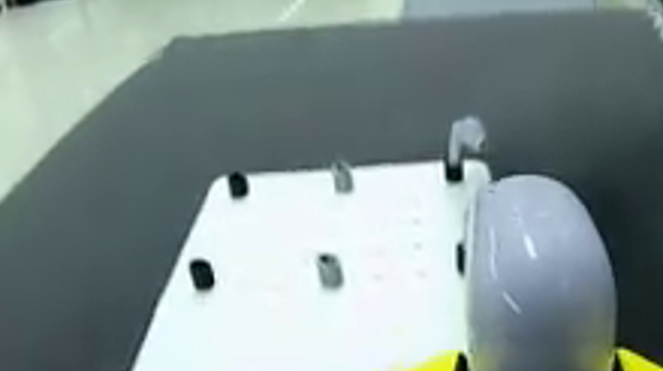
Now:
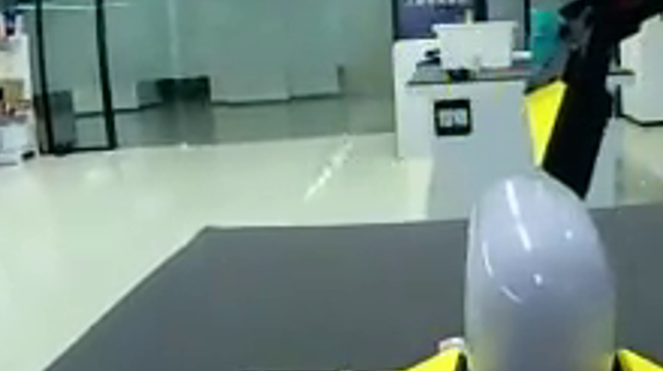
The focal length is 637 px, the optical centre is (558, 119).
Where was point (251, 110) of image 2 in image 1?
out of view
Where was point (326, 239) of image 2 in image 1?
[307, 41]
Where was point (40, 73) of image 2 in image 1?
out of view
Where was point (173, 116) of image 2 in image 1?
out of view
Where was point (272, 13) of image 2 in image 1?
out of view
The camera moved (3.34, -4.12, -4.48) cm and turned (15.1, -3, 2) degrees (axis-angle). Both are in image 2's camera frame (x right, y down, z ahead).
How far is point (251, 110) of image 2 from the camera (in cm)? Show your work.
Match in image 1: out of view, so can't triangulate
Depth ≈ 476.1 cm
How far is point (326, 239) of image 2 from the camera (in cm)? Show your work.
Match in image 1: (307, 41)
Lens distortion: too large to triangulate
Depth ≈ 66.7 cm
